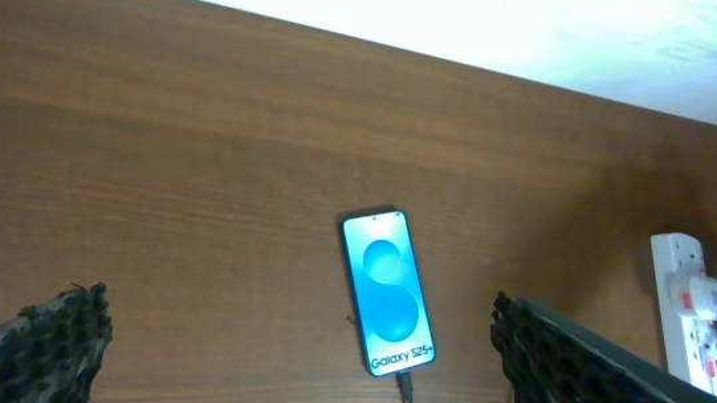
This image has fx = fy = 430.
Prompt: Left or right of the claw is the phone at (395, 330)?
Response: right

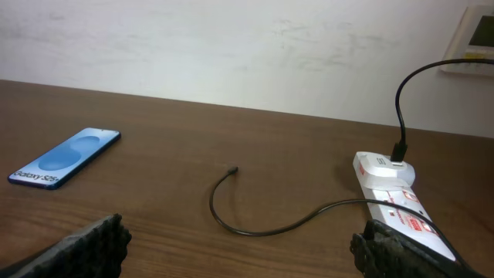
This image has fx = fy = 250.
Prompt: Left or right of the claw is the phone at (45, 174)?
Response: left

